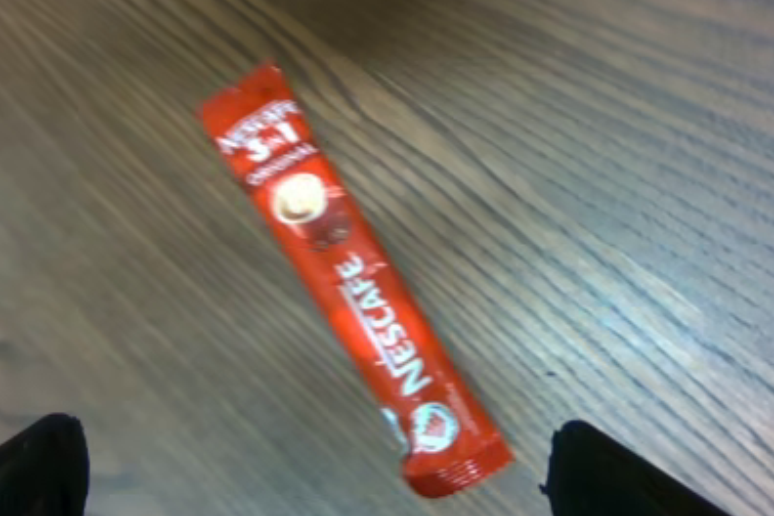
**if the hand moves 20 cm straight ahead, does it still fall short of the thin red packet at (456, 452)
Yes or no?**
No

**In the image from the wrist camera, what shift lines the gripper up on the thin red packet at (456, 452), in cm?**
right 4.0; down 7.3

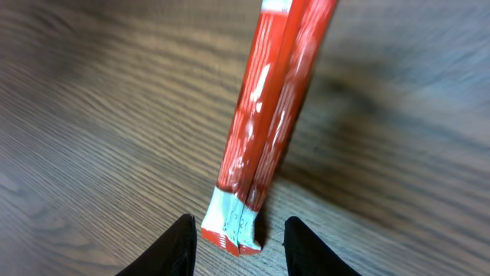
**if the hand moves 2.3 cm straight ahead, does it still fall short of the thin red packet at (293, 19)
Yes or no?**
Yes

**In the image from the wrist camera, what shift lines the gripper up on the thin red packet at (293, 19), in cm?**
right 2.0; up 7.3

